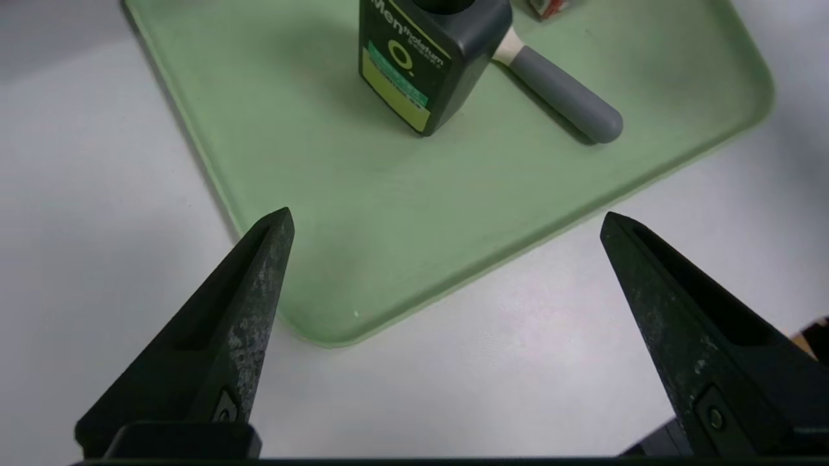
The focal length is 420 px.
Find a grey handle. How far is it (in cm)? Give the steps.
Position in the image: (583, 107)
Opposite edges: (517, 55), (618, 136)
Size in pixels = √((618 - 517)² + (136 - 55)²) = 129 px
Real size ≈ 8.3 cm
Depth = focal length · real size / size in pixels = 420 · 8.3 / 129 = 27.0 cm
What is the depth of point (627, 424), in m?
0.27
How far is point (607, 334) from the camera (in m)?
0.27
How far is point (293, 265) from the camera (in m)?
0.24
